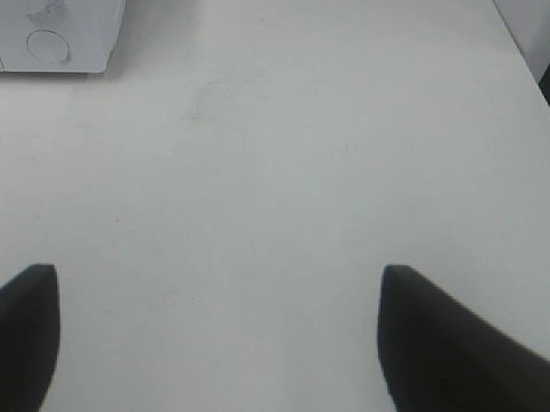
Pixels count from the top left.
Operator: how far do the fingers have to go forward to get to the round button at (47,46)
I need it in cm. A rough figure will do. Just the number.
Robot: 40
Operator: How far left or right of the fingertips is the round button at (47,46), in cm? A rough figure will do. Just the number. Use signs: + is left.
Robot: 14
